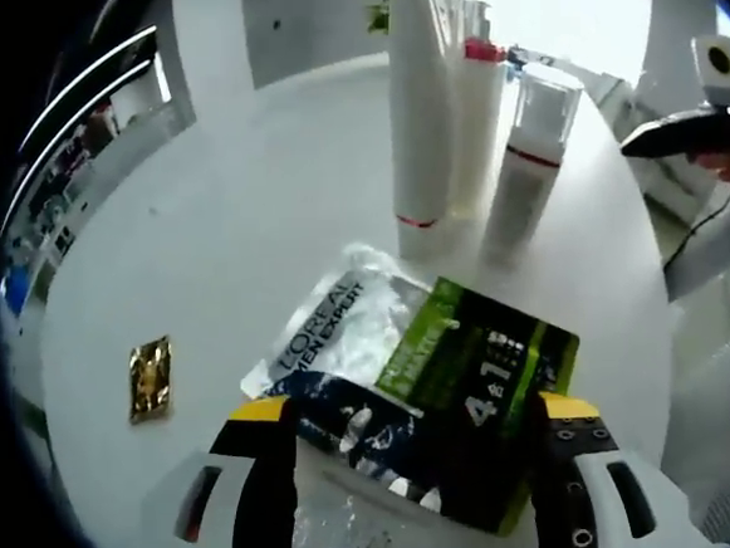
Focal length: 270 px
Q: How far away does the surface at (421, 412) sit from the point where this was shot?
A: 10.8 centimetres.
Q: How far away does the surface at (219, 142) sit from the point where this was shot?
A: 41.0 centimetres.
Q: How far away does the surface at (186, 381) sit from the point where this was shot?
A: 13.7 centimetres.
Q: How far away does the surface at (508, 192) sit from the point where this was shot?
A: 11.3 centimetres.
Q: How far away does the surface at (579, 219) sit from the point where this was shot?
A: 17.4 centimetres.
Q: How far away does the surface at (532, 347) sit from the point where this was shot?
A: 11.7 centimetres.
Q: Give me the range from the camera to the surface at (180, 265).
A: 20.6 centimetres.
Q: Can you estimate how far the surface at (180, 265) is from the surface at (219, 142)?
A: 33.4 centimetres.
